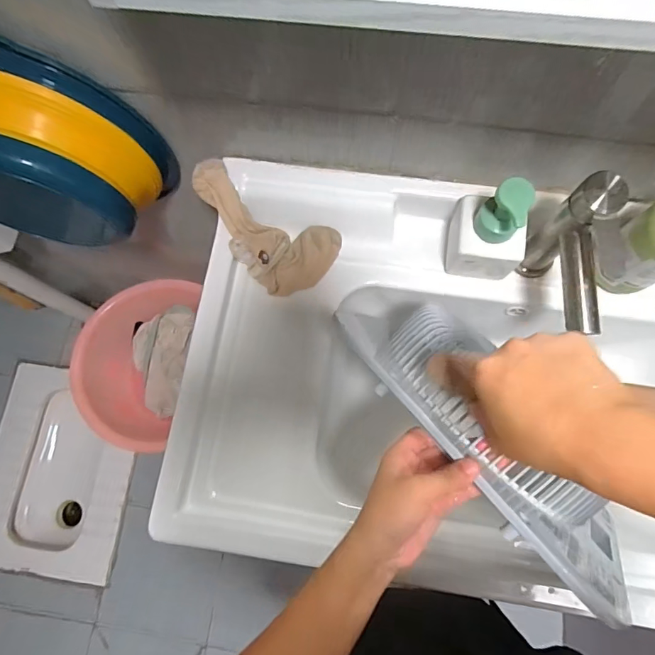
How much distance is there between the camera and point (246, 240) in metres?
0.56

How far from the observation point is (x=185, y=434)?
50.6cm

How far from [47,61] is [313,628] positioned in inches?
22.96

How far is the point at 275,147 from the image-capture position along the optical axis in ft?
1.77

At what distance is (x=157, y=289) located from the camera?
3.373 ft

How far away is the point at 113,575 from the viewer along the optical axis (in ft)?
3.85

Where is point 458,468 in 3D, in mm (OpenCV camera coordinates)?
(102, 109, 340)

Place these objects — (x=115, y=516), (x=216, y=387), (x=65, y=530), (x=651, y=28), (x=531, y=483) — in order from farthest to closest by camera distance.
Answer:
(x=65, y=530) → (x=115, y=516) → (x=216, y=387) → (x=531, y=483) → (x=651, y=28)

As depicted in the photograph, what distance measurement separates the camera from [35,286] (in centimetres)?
122.8

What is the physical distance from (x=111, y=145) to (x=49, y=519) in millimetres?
1262

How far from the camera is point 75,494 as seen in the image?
1372 mm

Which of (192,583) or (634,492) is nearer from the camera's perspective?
(634,492)

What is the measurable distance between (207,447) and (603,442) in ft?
1.35

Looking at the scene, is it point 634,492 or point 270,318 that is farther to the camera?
point 270,318

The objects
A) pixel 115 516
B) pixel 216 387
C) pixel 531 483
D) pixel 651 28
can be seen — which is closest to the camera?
pixel 651 28

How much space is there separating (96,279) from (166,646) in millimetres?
1073

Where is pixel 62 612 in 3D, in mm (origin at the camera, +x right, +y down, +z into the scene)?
(-690, 740, 1143)

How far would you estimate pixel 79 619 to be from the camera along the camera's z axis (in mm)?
1135

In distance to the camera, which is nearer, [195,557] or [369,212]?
[369,212]

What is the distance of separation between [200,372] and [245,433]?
0.297 ft

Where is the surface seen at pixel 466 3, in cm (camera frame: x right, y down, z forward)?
(7.1, -16.6, 23.0)

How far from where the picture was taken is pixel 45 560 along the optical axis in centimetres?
120.1

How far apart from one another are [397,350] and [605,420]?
0.24 metres
